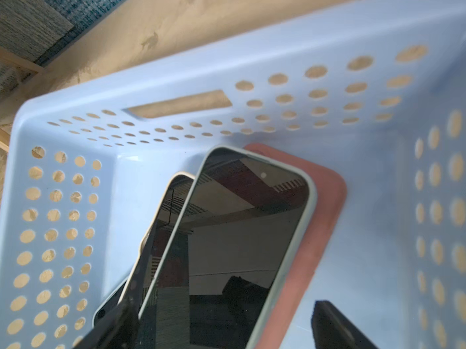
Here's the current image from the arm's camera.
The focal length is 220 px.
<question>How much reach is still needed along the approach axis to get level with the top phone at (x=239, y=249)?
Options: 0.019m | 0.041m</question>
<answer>0.041m</answer>
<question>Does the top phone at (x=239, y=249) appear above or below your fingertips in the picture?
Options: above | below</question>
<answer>above</answer>
